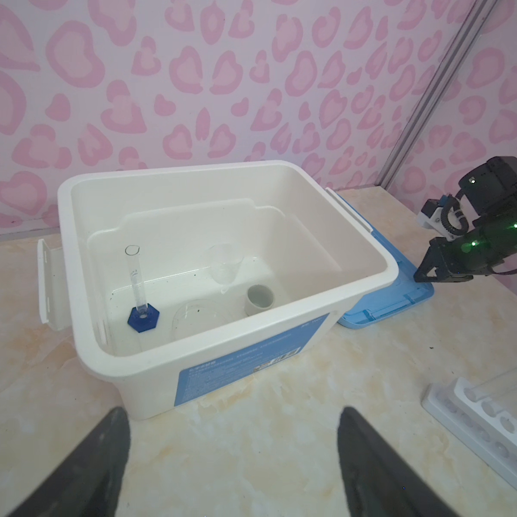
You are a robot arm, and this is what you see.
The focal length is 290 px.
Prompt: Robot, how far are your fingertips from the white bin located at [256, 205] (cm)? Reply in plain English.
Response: From the end effector fingertips to the white bin located at [256, 205] it is 40 cm.

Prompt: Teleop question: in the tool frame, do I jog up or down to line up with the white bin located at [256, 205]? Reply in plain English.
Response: In the tool frame, the vertical direction toward the white bin located at [256, 205] is down.

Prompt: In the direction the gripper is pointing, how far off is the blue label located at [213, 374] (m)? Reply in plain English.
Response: For the fingertips to be even with the blue label located at [213, 374], the arm must advance 0.16 m.

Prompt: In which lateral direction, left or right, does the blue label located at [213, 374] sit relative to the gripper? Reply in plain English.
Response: For alignment with the blue label located at [213, 374], the direction of travel is left.

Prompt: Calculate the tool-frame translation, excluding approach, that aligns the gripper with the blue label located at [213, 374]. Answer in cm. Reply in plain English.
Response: To line the gripper up with the blue label located at [213, 374] in its own frame, it should move 1 cm to the left and 15 cm down.

